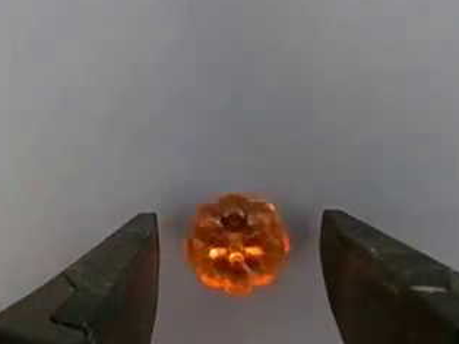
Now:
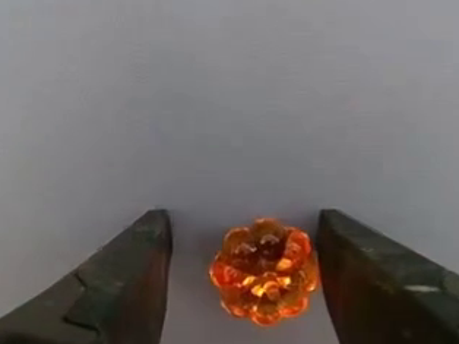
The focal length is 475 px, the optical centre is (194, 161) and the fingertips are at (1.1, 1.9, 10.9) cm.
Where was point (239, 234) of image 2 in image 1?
[205, 208]
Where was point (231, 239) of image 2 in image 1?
[198, 214]
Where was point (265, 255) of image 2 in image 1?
[232, 227]
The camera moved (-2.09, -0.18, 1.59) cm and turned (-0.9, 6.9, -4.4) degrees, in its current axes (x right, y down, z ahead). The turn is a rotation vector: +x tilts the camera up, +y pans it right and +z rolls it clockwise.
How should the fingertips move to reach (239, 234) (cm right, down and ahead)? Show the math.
Match in image 1: (205, 208)
Lens distortion: small
Without the rotation = (205, 208) rotated by (0.9, -6.9, 4.4) degrees = (144, 199)
Shift in x = 144 - 239 = -95 px
Pixels from centre = 144 - 194 = -50 px
Depth = (focal length × move right - pixels from centre × move ahead) / shift = (475 × (-2.09) - (-50) × 1.59) / (-95) = (-992.75 - (-79.5)) / (-95) = -913.25 / (-95) = 9.6 cm
Right of the camera = (x - centre x) × depth / focal length = (239 - 194) × 9.6 / 475 = 0.9 cm
Down from the camera = (y - centre y) × depth / focal length = (234 - 161) × 9.6 / 475 = 1.5 cm
From the fingertips = (right, down, depth) - fingertips = (0.9, 1.5, 9.6) - (1.1, 1.9, 10.9) = (-0.2, -0.4, -1.3) cm
Would closing now pinch that exact spot? yes
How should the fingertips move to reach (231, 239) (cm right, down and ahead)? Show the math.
Match in image 1: (198, 214)
Lens distortion: small
Without the rotation = (198, 214) rotated by (0.9, -6.9, 4.4) degrees = (137, 205)
Shift in x = 137 - 231 = -94 px
Pixels from centre = 137 - 194 = -57 px
Depth = (focal length × move right - pixels from centre × move ahead) / shift = (475 × (-2.09) - (-57) × 1.59) / (-94) = (-992.75 - (-90.63)) / (-94) = -902.12 / (-94) = 9.6 cm
Right of the camera = (x - centre x) × depth / focal length = (231 - 194) × 9.6 / 475 = 0.7 cm
Down from the camera = (y - centre y) × depth / focal length = (239 - 161) × 9.6 / 475 = 1.6 cm
From the fingertips = (right, down, depth) - fingertips = (0.7, 1.6, 9.6) - (1.1, 1.9, 10.9) = (-0.4, -0.3, -1.3) cm
Would closing now pinch that exact spot? yes
